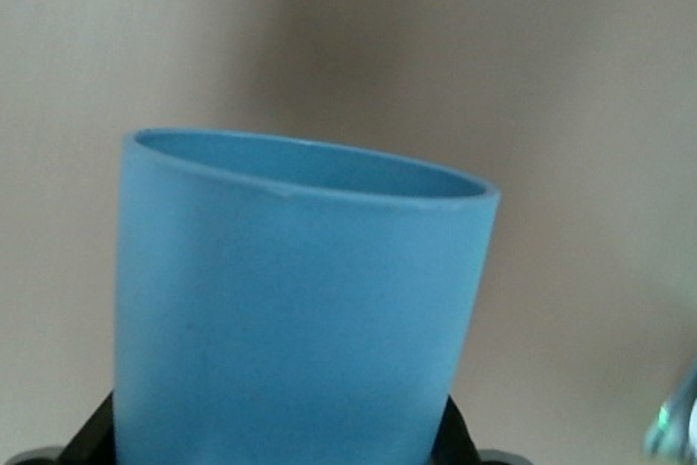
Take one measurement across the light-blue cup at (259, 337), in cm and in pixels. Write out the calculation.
Actual size ≈ 7.3 cm
Edges: (116, 332), (460, 345)
Apparent size = √((460 - 116)² + (345 - 332)²) = 344 px
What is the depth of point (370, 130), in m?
0.377
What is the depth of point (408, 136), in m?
0.382
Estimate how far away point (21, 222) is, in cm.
36.2
